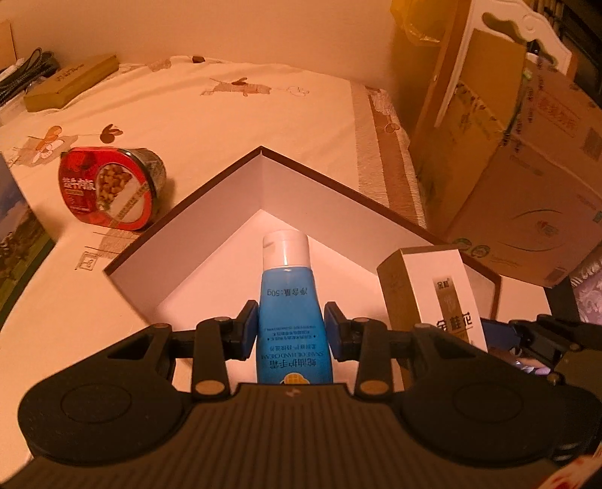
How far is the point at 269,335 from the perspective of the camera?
0.127 metres

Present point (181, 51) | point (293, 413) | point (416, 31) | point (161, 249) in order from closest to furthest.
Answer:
1. point (293, 413)
2. point (161, 249)
3. point (416, 31)
4. point (181, 51)

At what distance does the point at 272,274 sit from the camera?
147 millimetres

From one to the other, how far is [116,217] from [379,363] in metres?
0.436

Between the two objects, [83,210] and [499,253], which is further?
[499,253]

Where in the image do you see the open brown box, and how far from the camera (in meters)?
(211, 203), 0.327 meters

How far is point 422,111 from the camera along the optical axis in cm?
54.9

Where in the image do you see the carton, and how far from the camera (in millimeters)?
[433, 293], 164 millimeters

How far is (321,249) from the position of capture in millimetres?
407

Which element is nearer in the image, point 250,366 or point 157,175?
point 250,366

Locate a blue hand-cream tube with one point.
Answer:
(292,297)

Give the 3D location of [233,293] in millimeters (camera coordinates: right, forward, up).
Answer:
(-76, 353, -71)

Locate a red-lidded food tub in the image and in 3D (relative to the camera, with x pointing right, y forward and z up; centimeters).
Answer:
(109, 188), at (-27.3, 35.2, 7.6)

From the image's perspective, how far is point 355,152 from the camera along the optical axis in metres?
0.568

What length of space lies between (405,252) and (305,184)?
201 mm

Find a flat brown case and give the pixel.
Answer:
(70, 83)

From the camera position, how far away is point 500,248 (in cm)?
43.0

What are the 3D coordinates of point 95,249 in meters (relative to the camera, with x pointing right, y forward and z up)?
(-0.311, 0.365, -0.017)

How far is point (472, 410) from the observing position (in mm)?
45

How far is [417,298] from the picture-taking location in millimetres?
161

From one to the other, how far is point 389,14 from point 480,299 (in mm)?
866

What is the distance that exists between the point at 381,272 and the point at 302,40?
90.5 centimetres
